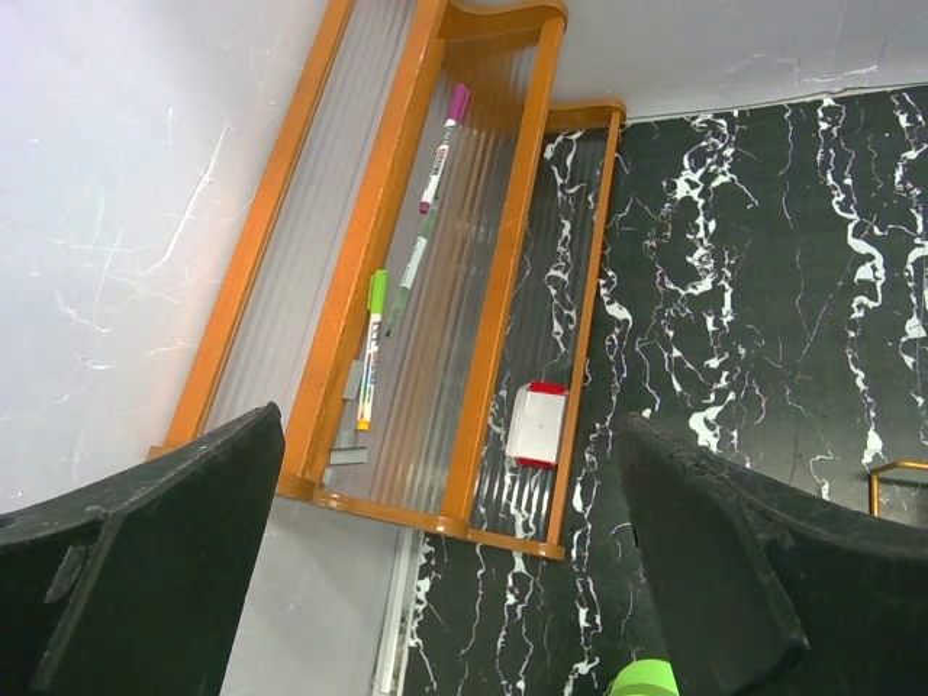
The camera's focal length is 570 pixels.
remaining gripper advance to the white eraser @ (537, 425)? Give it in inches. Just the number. 8.4
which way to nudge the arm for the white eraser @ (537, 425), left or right right
